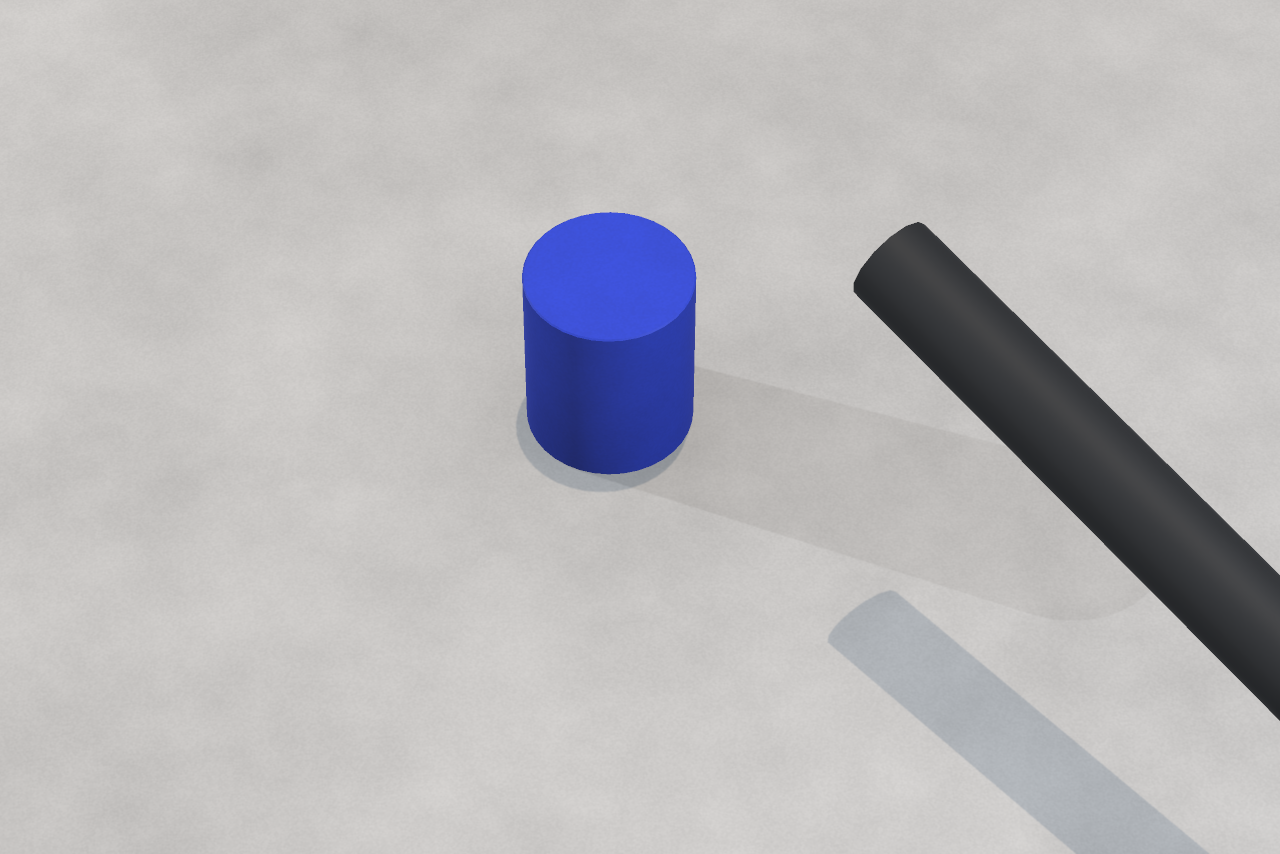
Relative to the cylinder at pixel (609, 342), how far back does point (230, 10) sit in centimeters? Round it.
Compared with the cylinder at pixel (609, 342), point (230, 10) is farther from the lens by 15 cm.
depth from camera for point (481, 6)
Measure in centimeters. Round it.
The distance between the camera and point (481, 6) comes out to 101 cm.
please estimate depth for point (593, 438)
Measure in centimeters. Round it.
The range from the camera to point (593, 438) is 89 cm.
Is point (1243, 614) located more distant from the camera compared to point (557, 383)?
No.
